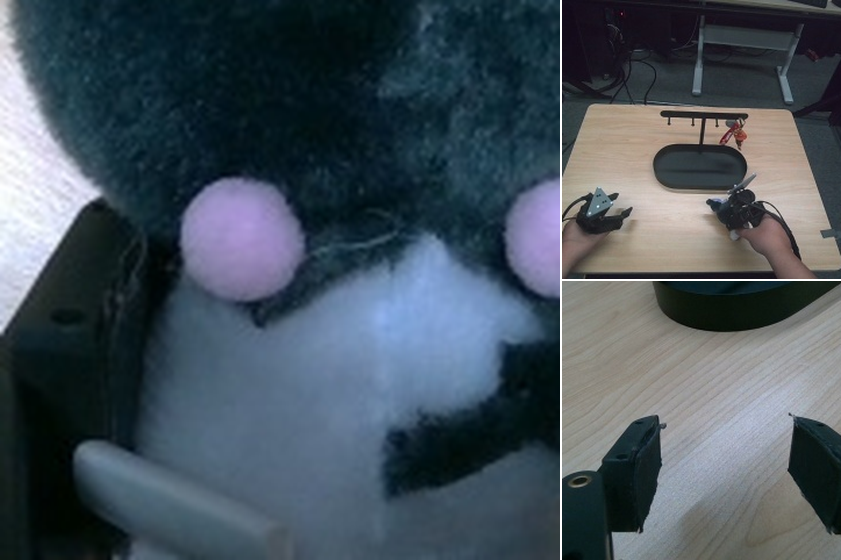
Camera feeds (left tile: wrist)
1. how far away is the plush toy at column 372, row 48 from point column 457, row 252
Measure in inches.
~0.8 inches.
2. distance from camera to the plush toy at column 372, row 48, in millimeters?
~68 millimeters.
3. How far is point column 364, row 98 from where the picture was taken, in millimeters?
~69 millimeters.
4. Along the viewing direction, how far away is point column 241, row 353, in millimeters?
~77 millimeters.
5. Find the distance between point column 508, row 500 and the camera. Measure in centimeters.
~7.9 centimeters.
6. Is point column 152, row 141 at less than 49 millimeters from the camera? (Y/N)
N.
